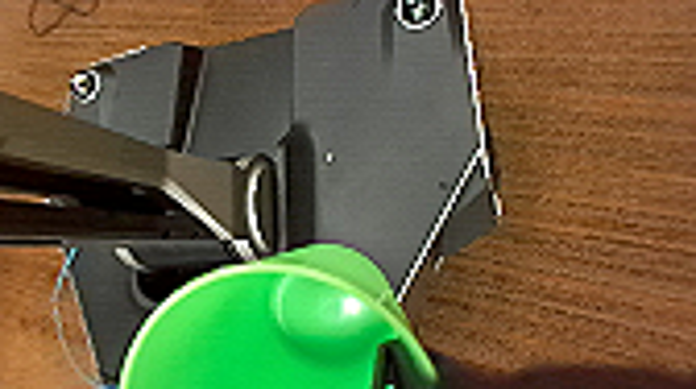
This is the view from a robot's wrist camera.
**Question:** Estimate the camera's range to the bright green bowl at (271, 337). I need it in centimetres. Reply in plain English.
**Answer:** The camera is separated from the bright green bowl at (271, 337) by 17.9 cm.

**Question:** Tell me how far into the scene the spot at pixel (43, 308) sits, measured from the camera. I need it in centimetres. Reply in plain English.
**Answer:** The depth of the spot at pixel (43, 308) is 95.9 cm.

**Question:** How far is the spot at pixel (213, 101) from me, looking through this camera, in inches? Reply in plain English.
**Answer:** The spot at pixel (213, 101) sits 22.9 in from the camera.

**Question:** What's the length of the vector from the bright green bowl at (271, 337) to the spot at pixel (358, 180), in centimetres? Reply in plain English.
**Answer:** The bright green bowl at (271, 337) and the spot at pixel (358, 180) sit about 27.6 cm from each other.

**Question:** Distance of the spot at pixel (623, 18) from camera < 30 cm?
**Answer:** no

